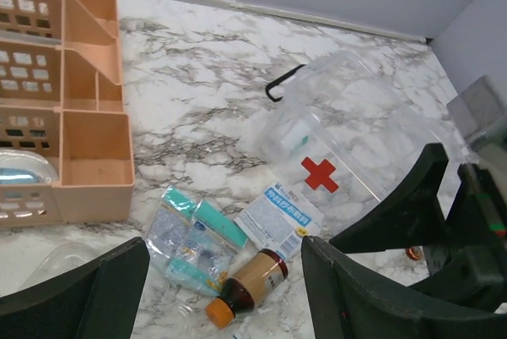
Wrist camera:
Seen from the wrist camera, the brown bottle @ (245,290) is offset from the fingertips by 0.014 m right.
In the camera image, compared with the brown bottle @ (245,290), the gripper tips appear higher.
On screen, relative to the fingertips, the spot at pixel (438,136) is higher.
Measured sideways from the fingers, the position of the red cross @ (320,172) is 0.111 m right.
